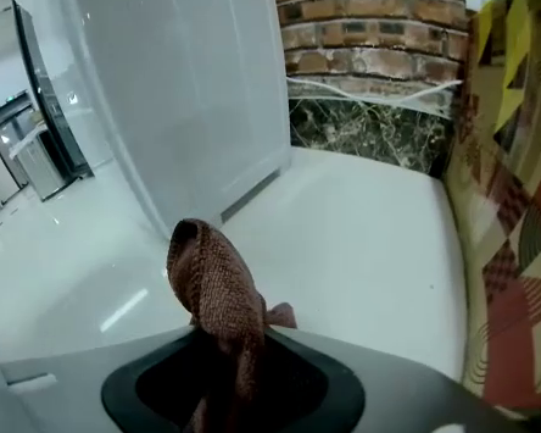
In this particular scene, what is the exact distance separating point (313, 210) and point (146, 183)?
211mm

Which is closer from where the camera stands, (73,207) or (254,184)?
(254,184)

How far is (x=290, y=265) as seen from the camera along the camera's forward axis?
18.9 centimetres

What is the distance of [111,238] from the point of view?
243 mm

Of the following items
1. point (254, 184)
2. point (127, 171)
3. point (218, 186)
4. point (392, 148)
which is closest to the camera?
point (127, 171)

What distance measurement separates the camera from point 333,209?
26.2cm

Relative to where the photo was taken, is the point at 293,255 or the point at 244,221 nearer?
the point at 293,255

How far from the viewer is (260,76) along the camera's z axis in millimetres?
233

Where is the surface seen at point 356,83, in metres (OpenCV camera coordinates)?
(0.185, -0.273, 0.337)

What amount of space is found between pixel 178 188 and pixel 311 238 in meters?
0.162

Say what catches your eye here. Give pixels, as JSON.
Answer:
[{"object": "reddish-brown cloth", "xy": [215, 288]}]

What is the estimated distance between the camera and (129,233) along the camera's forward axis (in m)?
0.247

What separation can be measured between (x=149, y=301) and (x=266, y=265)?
0.137m

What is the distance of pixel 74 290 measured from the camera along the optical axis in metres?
0.162

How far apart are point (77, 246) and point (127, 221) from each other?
0.124m

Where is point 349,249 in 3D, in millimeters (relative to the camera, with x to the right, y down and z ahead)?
(88, 35, 201)

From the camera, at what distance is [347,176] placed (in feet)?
1.108

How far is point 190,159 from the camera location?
189 millimetres
